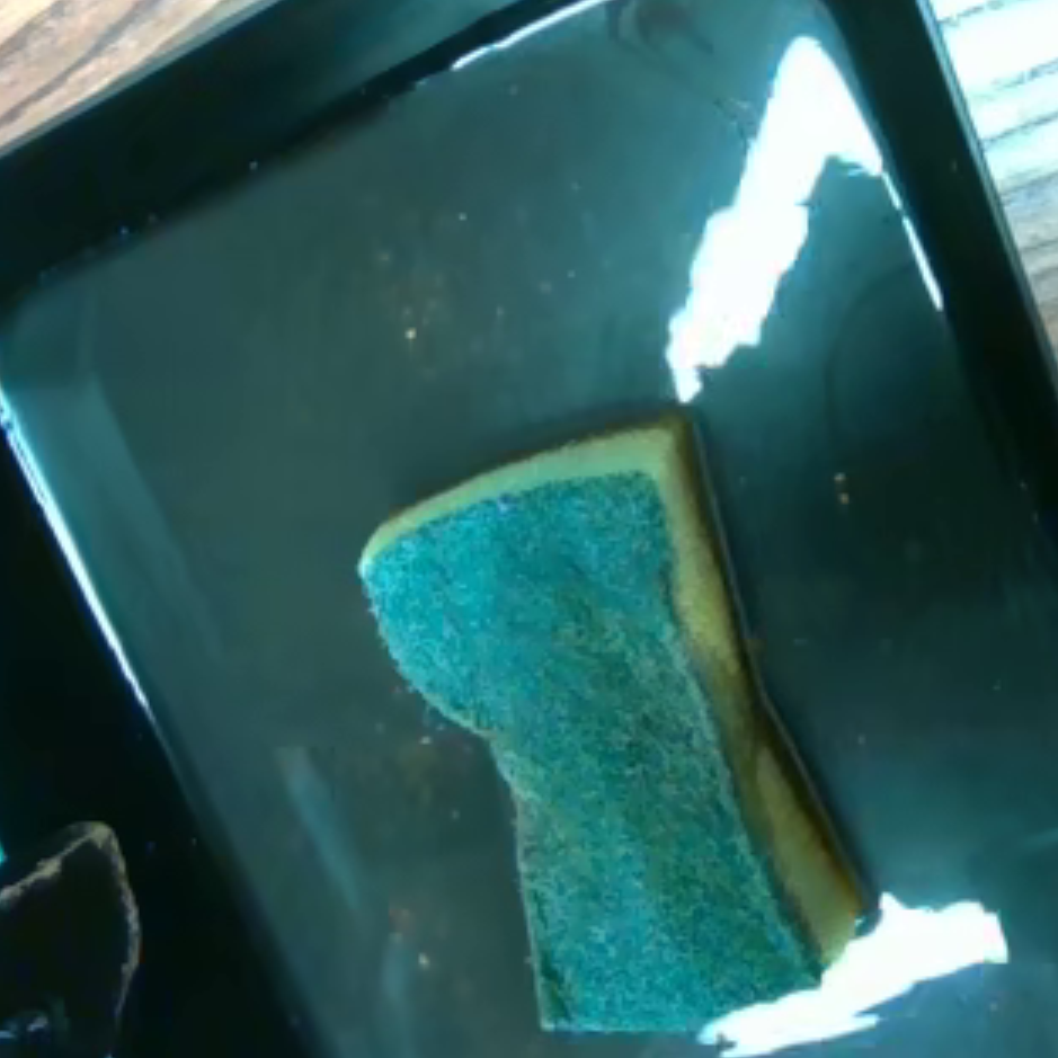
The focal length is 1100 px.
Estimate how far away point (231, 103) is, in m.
0.166
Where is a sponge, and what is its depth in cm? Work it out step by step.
Pixel: (542, 579)
Endpoints: (511, 463), (715, 1018)
Span in the image = sqrt((715 - 511)^2 + (1018 - 463)^2) = 591 px
Physical span ≈ 9.3 cm
Distance from the camera = focal length * physical span / span in the image = 1100 * 9.3 / 591 = 17.3 cm
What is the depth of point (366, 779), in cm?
21.3
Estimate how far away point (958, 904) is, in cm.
19.4
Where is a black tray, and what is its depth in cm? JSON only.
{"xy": [505, 204], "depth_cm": 18.4}
